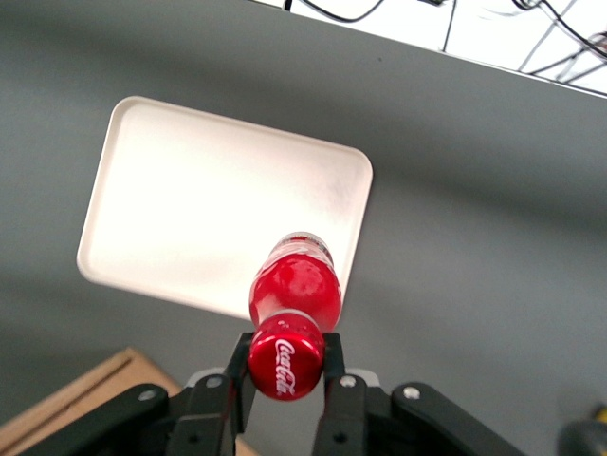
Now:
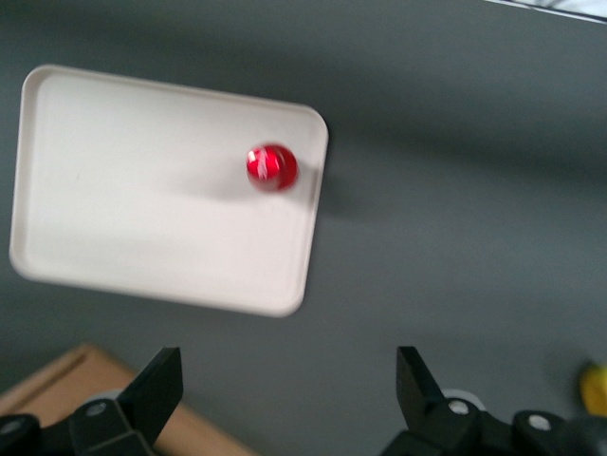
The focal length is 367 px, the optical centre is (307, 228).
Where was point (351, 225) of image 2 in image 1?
[386, 256]
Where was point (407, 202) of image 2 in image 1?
[438, 240]
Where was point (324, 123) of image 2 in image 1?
[370, 164]
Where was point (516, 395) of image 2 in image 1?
[532, 432]
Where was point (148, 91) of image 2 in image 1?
[218, 124]
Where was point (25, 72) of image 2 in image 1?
[114, 101]
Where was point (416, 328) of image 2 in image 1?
[440, 357]
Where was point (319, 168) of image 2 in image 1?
[362, 203]
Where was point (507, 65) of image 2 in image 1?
[531, 127]
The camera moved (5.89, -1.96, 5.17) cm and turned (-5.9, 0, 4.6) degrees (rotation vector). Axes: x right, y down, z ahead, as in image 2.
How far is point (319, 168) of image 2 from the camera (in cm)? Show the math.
In image 1: (362, 203)
Lens distortion: small
Without the rotation = (362, 203) rotated by (5.9, 0, -4.6) degrees = (359, 160)
Shift in x = 359 - 319 = 40 px
Pixels from centre = 359 - 307 = 52 px
Depth = (focal length × move right - pixels from centre × move ahead) / shift = (367 × 5.89 - 52 × 5.17) / 40 = (2161.63 - 268.84) / 40 = 1892.79 / 40 = 47.3 cm
